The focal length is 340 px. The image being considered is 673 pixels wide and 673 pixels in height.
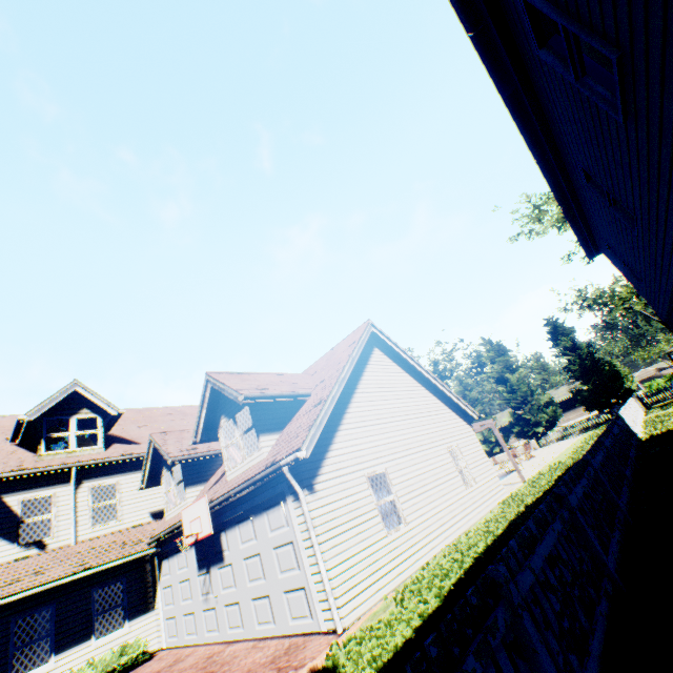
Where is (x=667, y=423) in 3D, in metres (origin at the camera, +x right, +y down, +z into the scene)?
(16.19, 4.25, 16.47)

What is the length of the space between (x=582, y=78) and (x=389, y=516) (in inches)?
389

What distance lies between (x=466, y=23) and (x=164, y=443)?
14.2 metres

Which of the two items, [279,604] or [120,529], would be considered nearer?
[279,604]

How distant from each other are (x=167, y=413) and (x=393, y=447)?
15.8 metres

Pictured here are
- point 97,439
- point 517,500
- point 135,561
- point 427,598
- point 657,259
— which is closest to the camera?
point 427,598

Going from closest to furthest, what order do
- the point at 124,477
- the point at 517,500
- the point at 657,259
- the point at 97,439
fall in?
the point at 657,259 < the point at 517,500 < the point at 124,477 < the point at 97,439

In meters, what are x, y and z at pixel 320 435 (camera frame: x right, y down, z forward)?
(-0.43, 2.62, 8.88)

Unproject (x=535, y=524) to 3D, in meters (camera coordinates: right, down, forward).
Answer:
(2.20, 2.08, 3.72)

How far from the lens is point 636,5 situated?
2354 millimetres

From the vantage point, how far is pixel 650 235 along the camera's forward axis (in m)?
5.84

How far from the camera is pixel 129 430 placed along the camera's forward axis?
1705 centimetres

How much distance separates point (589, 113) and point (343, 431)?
8.24 m

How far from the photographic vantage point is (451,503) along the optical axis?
11109 mm

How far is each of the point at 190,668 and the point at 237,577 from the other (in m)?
2.13

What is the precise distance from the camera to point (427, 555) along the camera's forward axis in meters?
9.08

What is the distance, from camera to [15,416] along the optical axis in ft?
54.5

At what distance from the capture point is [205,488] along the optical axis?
12.0 metres

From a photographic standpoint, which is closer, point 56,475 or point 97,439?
point 56,475

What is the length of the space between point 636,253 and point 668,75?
679 cm

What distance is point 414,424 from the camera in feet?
40.2

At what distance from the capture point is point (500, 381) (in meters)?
41.0

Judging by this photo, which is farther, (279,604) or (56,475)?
(56,475)
